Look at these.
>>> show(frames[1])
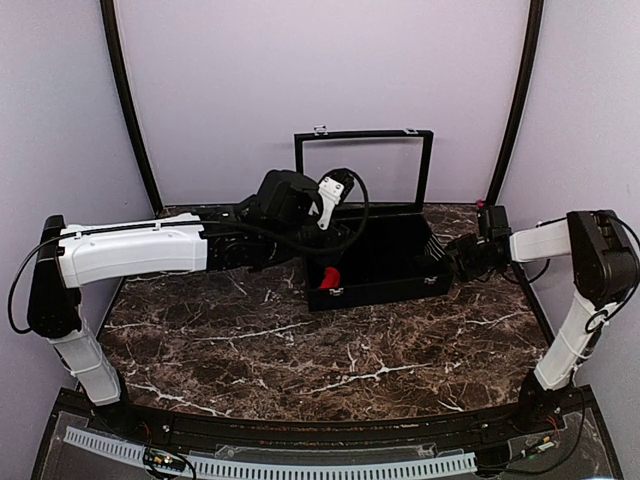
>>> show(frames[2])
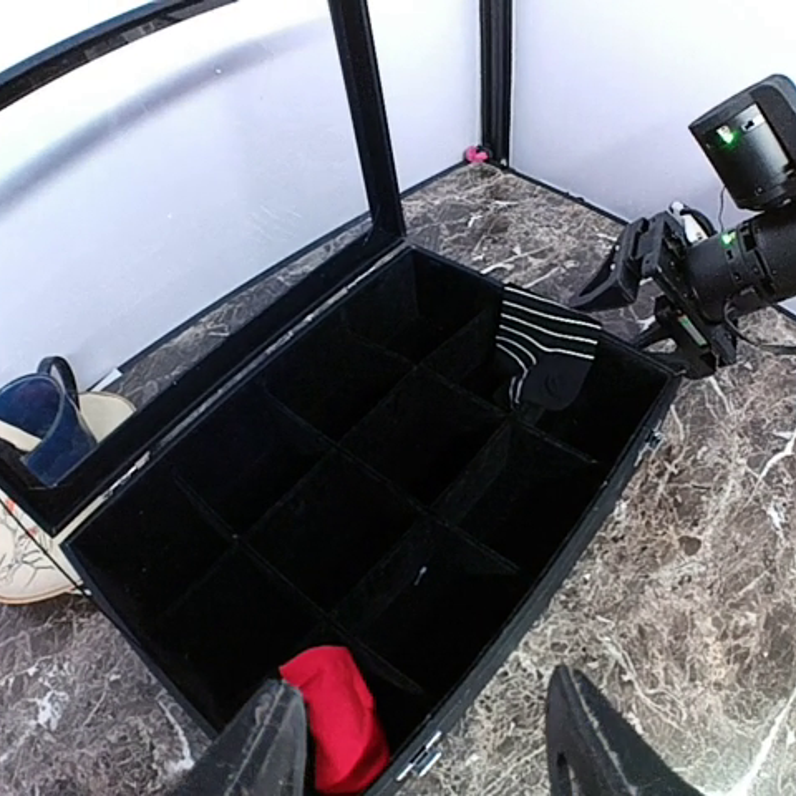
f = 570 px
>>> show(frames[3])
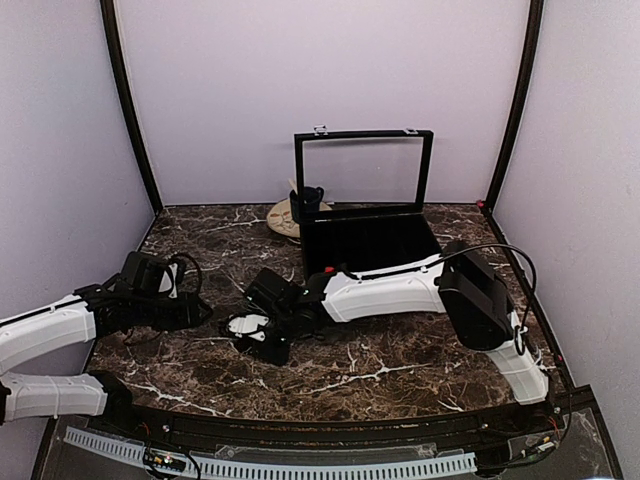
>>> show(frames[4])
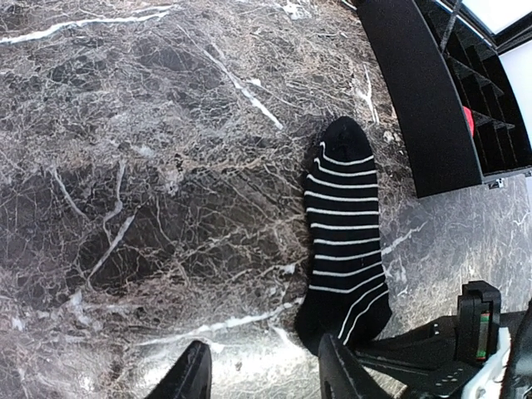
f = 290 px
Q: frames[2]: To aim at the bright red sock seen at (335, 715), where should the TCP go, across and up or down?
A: Left 4.1 centimeters; down 16.7 centimeters.
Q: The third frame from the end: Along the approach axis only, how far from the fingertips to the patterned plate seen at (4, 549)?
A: Approximately 22.9 centimeters.
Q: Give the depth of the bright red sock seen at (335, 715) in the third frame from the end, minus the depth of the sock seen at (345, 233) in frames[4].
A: 4.8 centimeters.
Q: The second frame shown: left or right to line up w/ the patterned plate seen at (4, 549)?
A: Left.
